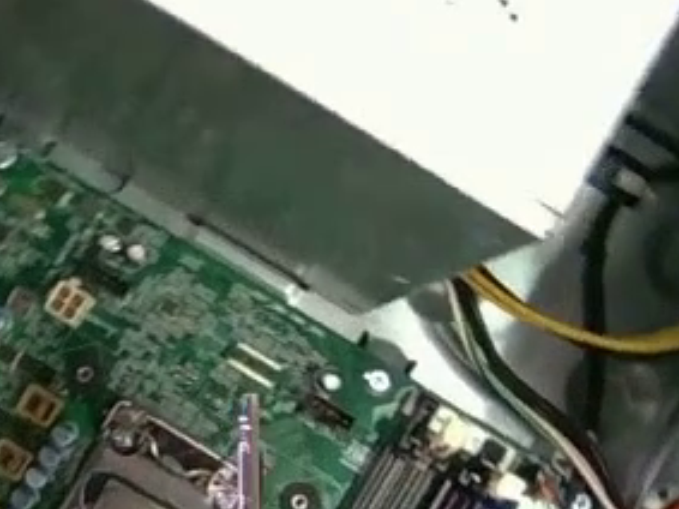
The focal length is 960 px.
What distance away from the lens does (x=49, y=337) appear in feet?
0.90

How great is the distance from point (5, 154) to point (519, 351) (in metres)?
0.17

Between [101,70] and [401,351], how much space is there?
14.2 cm

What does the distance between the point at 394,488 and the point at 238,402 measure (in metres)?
0.05

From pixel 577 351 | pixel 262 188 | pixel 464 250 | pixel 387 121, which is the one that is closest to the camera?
pixel 387 121

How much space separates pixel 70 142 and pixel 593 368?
177 millimetres

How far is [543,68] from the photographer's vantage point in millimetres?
158

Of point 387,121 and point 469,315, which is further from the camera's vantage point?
point 469,315

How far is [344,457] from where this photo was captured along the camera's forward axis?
0.29m

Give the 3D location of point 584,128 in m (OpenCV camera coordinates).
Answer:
(0.037, -0.019, 0.158)

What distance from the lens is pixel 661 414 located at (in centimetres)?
31.5

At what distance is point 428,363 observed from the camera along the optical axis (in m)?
0.30

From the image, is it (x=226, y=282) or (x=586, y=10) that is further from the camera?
(x=226, y=282)

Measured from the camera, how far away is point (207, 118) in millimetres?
190

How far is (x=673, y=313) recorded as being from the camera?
32.1 cm

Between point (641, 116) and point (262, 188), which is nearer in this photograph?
point (262, 188)

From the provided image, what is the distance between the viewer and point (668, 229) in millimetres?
326

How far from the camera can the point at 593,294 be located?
12.44 inches

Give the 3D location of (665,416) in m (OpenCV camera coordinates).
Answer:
(0.102, 0.052, 0.315)

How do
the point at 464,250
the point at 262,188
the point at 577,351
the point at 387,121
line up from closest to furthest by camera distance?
the point at 387,121, the point at 464,250, the point at 262,188, the point at 577,351

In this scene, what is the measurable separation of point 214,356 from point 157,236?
0.132 feet

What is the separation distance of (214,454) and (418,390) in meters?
0.07

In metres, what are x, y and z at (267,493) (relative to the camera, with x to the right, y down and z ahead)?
(-0.021, 0.071, 0.280)
